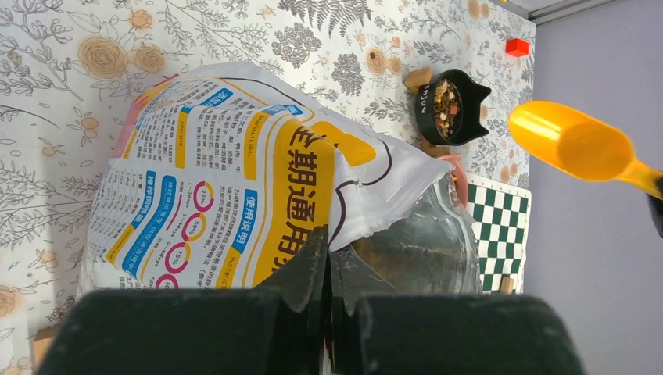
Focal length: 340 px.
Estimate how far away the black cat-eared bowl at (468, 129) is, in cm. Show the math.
True size ≈ 12.6 cm
Edge pixels: (449, 144), (455, 69)
Size in pixels = sqrt((455 - 449)^2 + (144 - 69)^2) = 75 px
Distance from the camera = focal length * true size / size in pixels = 340 * 12.6 / 75 = 57.1 cm
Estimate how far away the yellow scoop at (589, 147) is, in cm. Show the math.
True size ≈ 6.0 cm
Edge pixels: (576, 177), (601, 122)
Size in pixels = sqrt((601 - 576)^2 + (177 - 122)^2) = 60 px
Distance from the camera = focal length * true size / size in pixels = 340 * 6.0 / 60 = 34.0 cm
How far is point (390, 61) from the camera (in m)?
0.54
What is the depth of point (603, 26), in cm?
71.3
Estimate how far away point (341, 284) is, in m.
0.08
